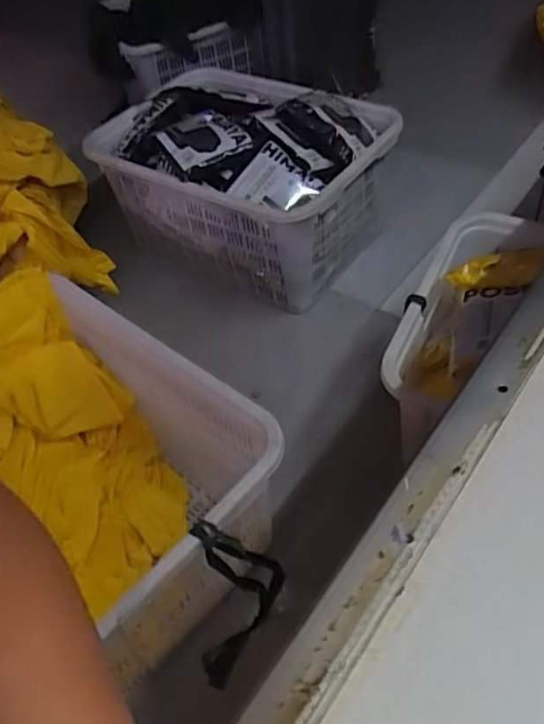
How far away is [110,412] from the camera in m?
1.571

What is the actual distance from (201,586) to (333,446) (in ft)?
1.960

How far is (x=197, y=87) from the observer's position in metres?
1.958

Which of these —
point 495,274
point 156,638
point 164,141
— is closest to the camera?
point 156,638

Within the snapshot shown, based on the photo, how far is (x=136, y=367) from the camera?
1402 mm

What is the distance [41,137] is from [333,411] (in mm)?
1054

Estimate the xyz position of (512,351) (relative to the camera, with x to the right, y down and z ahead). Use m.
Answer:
(0.245, -0.011, 0.640)

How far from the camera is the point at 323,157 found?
1.741 m

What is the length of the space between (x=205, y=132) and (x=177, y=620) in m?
1.196

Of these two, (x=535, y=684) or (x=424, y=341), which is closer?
(x=535, y=684)

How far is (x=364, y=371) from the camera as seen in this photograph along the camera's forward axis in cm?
180.1

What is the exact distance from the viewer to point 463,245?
1.564 m

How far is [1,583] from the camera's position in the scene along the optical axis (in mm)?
298

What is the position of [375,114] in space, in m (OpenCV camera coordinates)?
(0.294, -0.704, 1.801)

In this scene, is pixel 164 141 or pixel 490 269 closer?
pixel 490 269

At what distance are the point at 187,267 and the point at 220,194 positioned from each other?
40.1 centimetres

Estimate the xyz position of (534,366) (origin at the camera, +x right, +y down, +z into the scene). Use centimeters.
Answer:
(26.0, 0.4, 62.4)

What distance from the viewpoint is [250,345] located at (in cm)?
201.4

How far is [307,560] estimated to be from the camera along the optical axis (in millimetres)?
1357

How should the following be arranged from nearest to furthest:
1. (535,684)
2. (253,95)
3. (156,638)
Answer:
(535,684), (156,638), (253,95)

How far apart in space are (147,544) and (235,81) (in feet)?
4.463

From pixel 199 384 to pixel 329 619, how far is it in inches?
31.23

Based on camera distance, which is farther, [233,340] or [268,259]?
[233,340]
